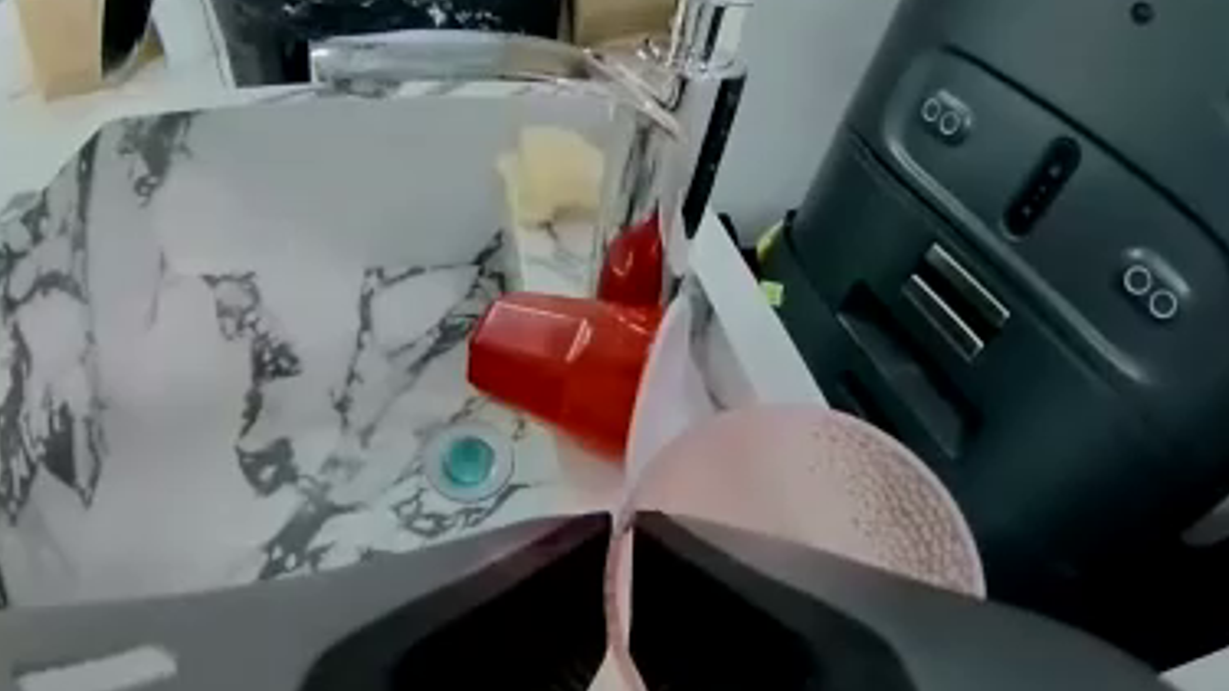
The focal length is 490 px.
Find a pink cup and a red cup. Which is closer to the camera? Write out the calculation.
Pink cup: at (820, 496), depth ≈ 13.4 cm
Red cup: at (555, 365), depth ≈ 19.1 cm
Compare the depths: 13.4 < 19.1
Closer: pink cup
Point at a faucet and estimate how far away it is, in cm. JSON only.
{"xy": [686, 86], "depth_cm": 16.5}
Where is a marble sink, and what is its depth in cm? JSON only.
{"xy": [178, 309], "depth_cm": 37.2}
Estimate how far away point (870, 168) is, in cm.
54.2
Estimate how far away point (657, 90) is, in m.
0.170
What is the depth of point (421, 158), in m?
0.403
